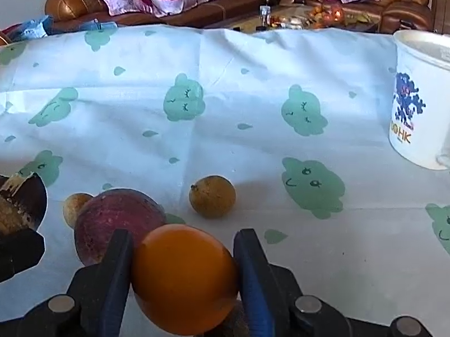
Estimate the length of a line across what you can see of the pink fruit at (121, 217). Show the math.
Real size ≈ 4.6 cm
Opposite edges: (74, 238), (156, 203)
Size in the image = sqrt((156 - 74)^2 + (238 - 203)^2) = 89 px
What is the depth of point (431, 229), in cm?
18.1
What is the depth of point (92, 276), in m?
0.091
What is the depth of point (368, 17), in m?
2.404
